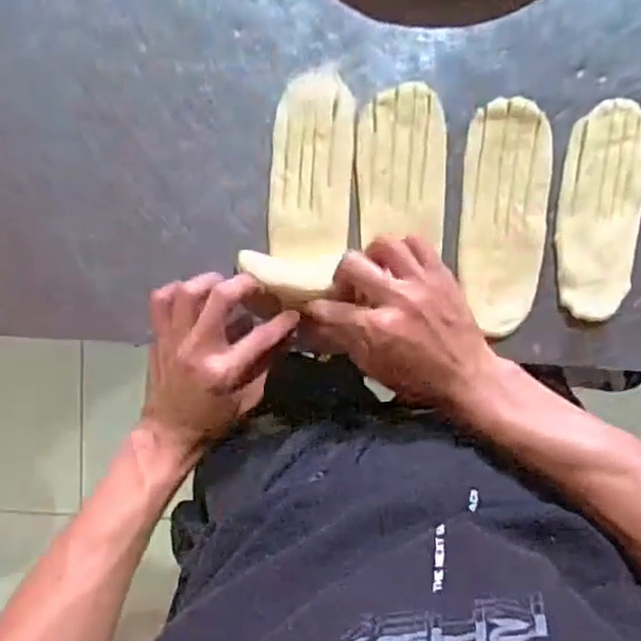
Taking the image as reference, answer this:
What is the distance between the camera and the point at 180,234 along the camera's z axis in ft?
1.699

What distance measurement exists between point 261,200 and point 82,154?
14.3 cm

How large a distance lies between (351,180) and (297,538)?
10.76 inches

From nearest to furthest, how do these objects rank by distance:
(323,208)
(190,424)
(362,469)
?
(362,469)
(190,424)
(323,208)

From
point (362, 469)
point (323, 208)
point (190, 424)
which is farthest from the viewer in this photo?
point (323, 208)

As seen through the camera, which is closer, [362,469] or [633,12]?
[362,469]

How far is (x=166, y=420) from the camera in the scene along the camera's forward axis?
0.469 meters

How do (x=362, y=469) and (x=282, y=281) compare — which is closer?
(x=362, y=469)

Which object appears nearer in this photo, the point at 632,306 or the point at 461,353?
the point at 461,353

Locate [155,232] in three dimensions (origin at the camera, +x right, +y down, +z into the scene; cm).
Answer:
(-12.8, -6.7, 51.8)

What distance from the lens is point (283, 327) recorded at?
48.4 cm

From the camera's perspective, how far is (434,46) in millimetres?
521

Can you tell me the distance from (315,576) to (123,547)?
167 mm

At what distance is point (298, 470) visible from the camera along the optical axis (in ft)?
1.438

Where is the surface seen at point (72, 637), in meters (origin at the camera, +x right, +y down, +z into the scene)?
(-0.148, 0.190, 0.388)

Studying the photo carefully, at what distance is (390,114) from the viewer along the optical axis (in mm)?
511

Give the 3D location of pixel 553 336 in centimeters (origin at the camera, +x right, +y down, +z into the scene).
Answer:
(18.1, 1.3, 53.3)

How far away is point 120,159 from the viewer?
51.7 cm

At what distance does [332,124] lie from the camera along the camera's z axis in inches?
20.07

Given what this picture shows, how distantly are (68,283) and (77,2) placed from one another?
0.212 meters

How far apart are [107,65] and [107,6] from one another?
4.3 cm

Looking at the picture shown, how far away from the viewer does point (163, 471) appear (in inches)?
18.30

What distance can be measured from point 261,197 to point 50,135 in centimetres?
17.0
